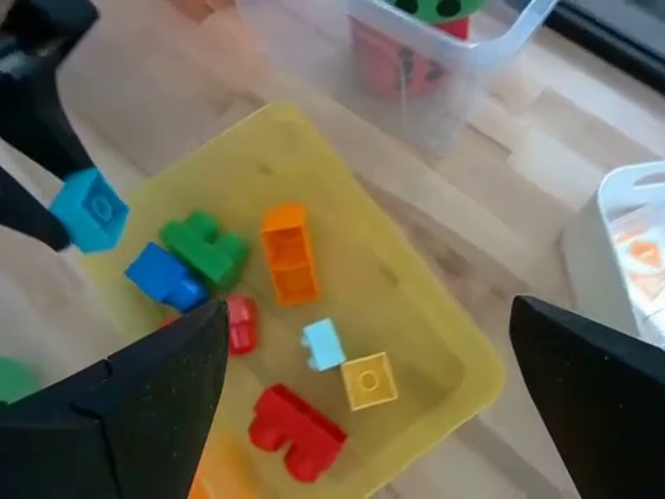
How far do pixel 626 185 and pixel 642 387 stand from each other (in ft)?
0.94

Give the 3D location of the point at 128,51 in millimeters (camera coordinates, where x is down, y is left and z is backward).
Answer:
(-195, 202, -446)

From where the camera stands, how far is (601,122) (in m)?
0.38

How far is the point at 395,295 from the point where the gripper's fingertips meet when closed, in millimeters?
246

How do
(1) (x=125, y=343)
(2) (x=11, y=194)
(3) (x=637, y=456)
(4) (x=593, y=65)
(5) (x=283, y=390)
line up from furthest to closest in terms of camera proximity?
(4) (x=593, y=65), (1) (x=125, y=343), (5) (x=283, y=390), (2) (x=11, y=194), (3) (x=637, y=456)

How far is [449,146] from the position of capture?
14.90 inches

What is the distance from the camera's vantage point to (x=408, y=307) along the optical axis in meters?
0.35

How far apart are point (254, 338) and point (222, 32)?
0.30m

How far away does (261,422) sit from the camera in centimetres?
30.6

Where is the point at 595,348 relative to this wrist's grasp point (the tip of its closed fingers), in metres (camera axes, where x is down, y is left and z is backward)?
(-0.001, -0.034, 0.031)

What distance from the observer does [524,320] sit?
102 mm

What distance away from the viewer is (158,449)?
0.236 ft

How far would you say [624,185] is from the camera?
299mm

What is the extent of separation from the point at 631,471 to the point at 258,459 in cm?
29.4

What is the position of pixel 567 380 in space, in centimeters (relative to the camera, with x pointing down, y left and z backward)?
(2.5, -4.5, -8.6)

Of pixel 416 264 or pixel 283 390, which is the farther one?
pixel 416 264

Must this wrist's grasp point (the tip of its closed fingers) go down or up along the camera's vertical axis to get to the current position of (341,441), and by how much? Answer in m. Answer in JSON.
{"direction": "down", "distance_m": 0.108}

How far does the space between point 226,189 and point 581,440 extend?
1.142 ft

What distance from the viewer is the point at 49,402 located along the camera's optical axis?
6.1 centimetres

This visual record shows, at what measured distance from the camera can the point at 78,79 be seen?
0.44 metres

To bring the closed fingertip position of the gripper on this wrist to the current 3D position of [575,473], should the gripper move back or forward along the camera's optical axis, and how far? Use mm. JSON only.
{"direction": "back", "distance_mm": 24}

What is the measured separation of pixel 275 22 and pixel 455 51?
0.26m

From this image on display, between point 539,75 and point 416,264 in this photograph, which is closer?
point 416,264

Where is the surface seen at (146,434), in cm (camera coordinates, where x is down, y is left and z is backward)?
(2.8, 2.8, -6.8)

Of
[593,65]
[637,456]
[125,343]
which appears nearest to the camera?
[637,456]

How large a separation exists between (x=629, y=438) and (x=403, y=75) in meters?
0.28

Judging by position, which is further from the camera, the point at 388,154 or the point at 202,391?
the point at 388,154
